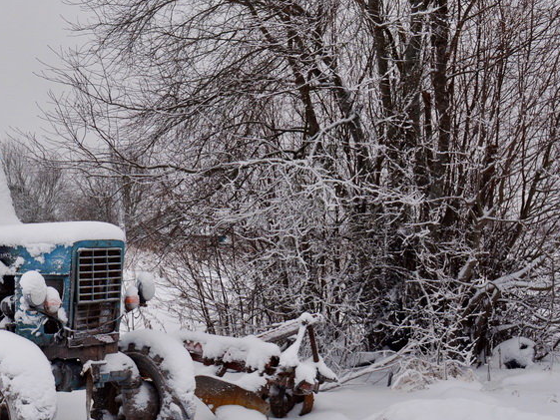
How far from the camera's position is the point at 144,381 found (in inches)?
187

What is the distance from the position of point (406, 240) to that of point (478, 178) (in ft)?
3.18

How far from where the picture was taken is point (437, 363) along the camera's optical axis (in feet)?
22.4

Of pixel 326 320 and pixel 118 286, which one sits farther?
pixel 326 320

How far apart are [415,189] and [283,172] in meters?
1.25

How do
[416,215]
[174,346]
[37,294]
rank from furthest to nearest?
1. [416,215]
2. [174,346]
3. [37,294]

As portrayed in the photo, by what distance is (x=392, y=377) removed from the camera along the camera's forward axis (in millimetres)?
7209

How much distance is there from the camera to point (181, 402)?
4522mm

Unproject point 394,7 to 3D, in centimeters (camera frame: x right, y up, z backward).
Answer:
(116, 210, -766)

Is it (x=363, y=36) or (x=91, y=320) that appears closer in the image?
(x=91, y=320)

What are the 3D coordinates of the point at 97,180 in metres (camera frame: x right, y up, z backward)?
(-2.07, 0.34, -7.80)

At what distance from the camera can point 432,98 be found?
7.51 m

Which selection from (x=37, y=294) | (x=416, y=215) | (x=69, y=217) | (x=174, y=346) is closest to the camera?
(x=37, y=294)

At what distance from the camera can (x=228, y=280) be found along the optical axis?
8272 mm

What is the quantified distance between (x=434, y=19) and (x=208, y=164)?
2.70m

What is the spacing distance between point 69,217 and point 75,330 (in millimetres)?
5156

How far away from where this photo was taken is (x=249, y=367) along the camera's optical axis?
5.59m

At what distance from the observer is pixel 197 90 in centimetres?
755

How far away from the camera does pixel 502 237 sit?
7.49 meters

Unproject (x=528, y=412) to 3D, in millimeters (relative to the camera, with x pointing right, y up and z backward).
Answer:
(1543, -1286, -4776)

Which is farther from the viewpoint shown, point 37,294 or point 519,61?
point 519,61

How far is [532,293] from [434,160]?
160cm

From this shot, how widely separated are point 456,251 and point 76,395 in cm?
386
